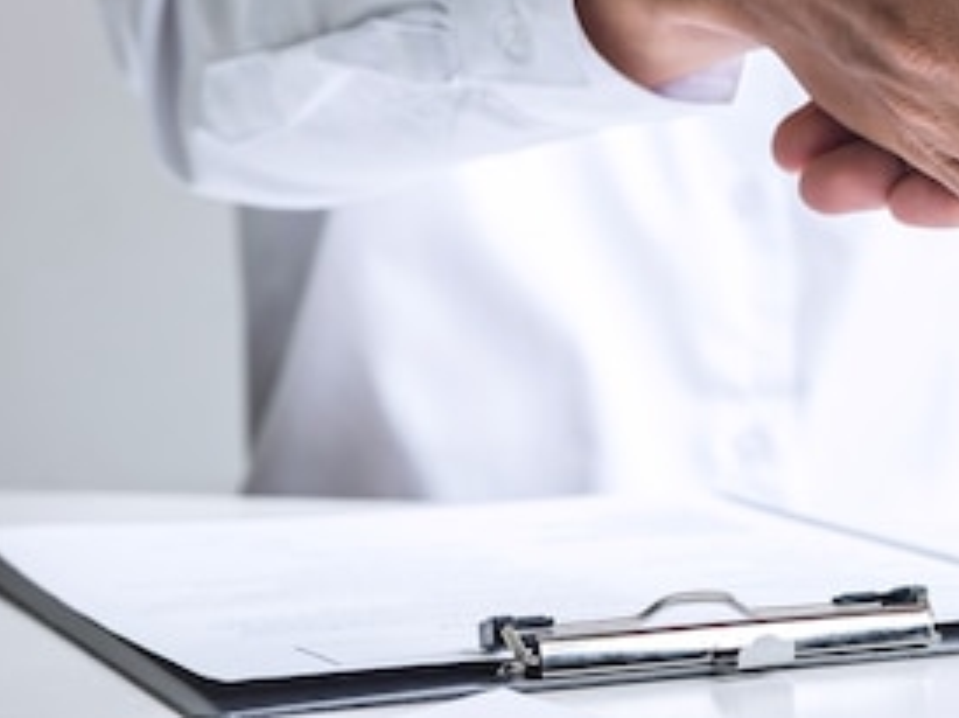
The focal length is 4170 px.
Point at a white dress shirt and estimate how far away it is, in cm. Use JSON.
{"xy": [512, 155], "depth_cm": 134.3}
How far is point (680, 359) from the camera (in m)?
1.346
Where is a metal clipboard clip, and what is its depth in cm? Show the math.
Pixel: (708, 639)
Opposite edges: (484, 649), (932, 621)
Span in the image = √((932 − 484)² + (649 − 621)²) = 449 px
Real span ≈ 9.6 cm
Distance = focal length × real span ÷ span in the image = 4170 × 9.6 ÷ 449 = 89.2 cm
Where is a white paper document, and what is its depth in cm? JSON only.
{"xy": [463, 583], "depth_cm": 96.9}
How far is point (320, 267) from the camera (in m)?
1.344
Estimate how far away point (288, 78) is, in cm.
121.3
